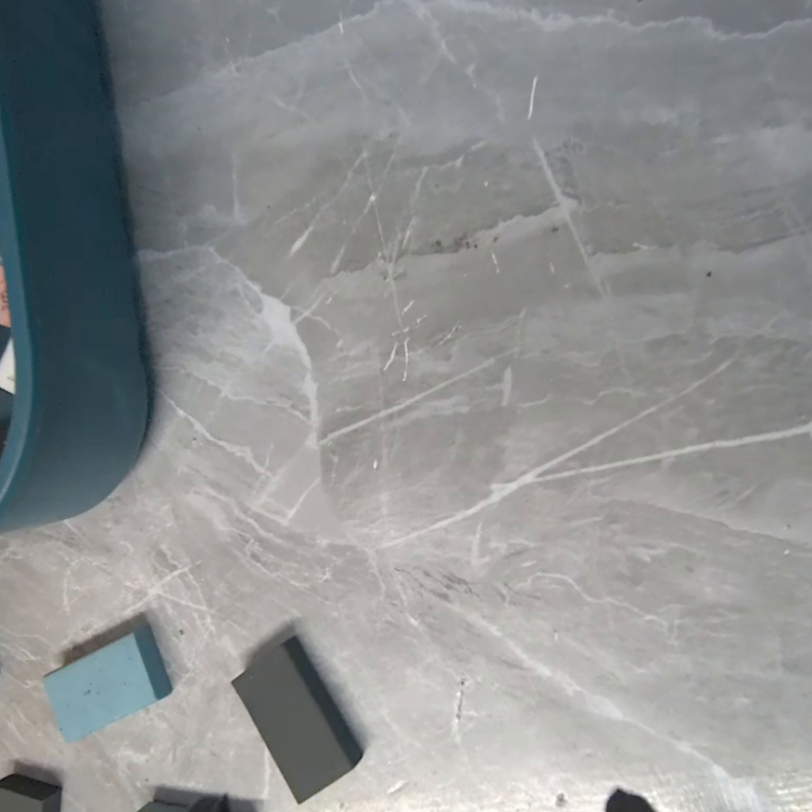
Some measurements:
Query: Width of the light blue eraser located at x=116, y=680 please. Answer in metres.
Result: about 0.024m
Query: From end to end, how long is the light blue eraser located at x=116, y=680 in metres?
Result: about 0.047m
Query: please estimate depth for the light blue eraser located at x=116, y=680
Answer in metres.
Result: about 0.224m
